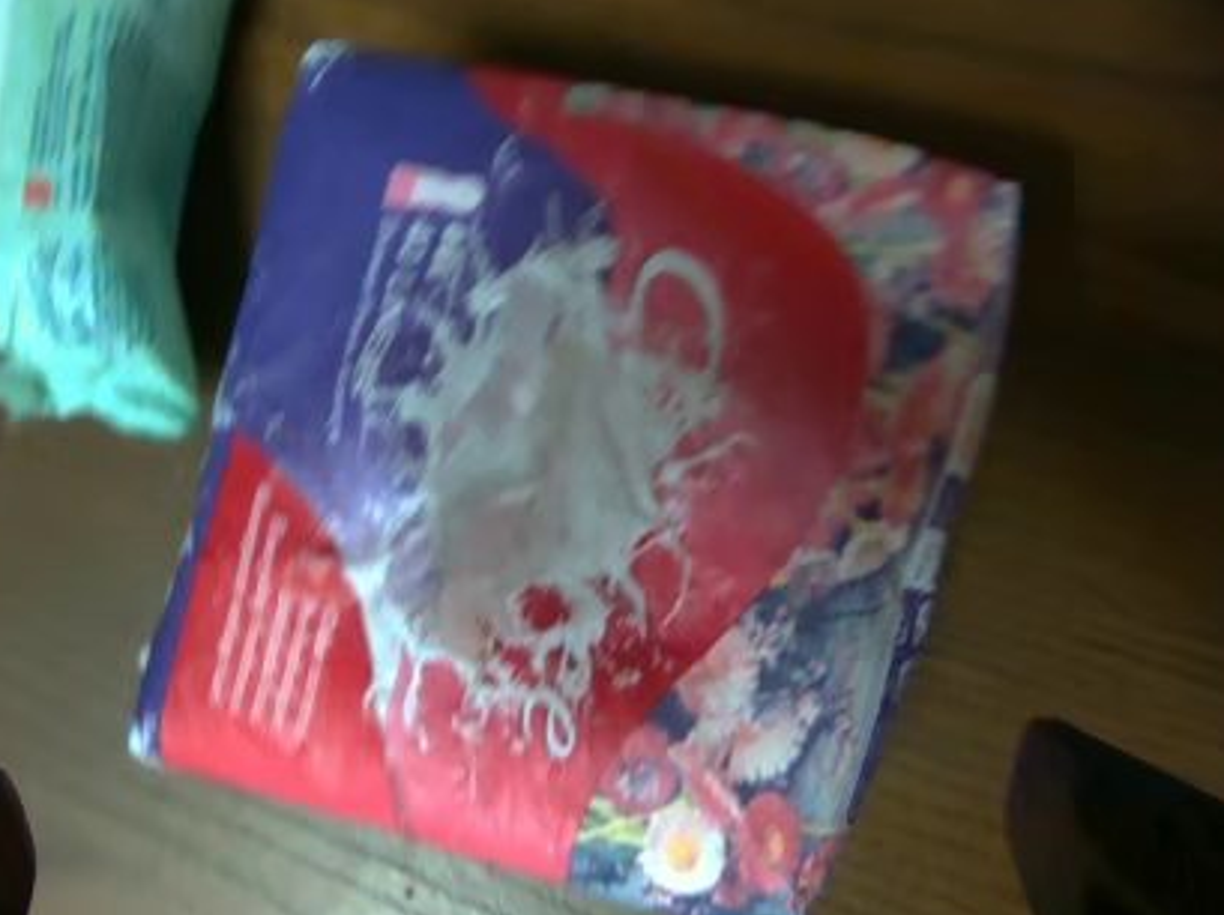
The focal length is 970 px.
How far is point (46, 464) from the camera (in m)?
0.235
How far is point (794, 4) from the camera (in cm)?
19.6
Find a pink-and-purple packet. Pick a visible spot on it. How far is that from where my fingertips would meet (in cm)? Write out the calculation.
Where the fingertips would meet: pixel (489, 834), depth ≈ 9.5 cm
Pink-and-purple packet: pixel (603, 405), depth ≈ 14.9 cm
Forward = object depth - fingertip depth = 14.9 - 9.5 = 5.4 cm
Right of the fingertips ≈ 1.7 cm
Down from the fingertips ≈ -4.6 cm
Distance = √(forward² + right² + down²) = √(5.4² + 1.7² + (-4.6)²) = 7.3 cm
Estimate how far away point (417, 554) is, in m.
0.155
